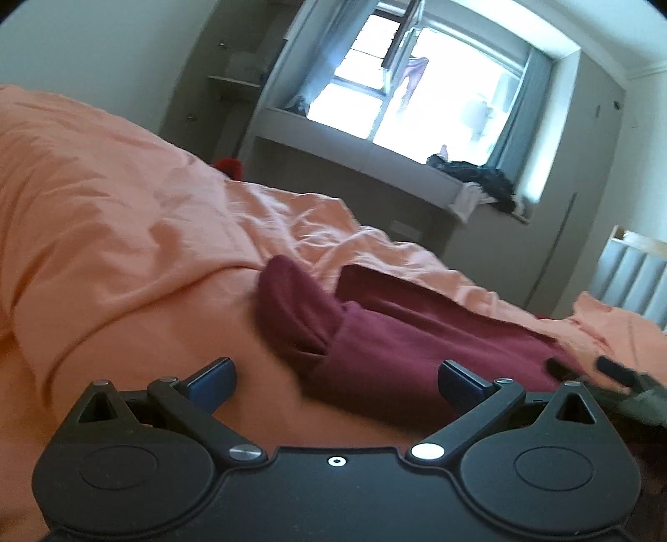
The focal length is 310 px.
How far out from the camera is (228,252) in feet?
0.788

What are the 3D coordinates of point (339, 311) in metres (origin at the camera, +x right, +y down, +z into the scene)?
(0.000, 0.015, 0.216)

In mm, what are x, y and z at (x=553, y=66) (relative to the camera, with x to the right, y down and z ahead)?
(1841, -1918, 1676)

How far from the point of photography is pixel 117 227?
0.181m

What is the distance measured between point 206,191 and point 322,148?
1365 millimetres

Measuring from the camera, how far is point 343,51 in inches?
72.81

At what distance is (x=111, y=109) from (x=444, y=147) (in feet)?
8.289

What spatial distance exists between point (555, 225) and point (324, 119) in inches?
76.47

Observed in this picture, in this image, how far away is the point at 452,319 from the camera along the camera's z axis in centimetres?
37.6

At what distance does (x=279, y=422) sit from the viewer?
137 millimetres

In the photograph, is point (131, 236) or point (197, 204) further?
point (197, 204)

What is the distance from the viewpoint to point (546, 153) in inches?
67.20

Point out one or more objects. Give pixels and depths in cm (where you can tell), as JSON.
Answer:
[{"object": "dark red garment", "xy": [387, 333], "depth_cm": 21.4}, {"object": "padded headboard", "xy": [633, 284]}, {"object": "orange bedsheet", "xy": [104, 233], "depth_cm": 16.7}]

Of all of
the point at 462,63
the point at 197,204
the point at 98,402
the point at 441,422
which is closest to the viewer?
the point at 98,402

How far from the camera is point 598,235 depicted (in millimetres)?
1621

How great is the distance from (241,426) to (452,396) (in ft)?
0.307

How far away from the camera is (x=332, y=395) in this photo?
0.161m
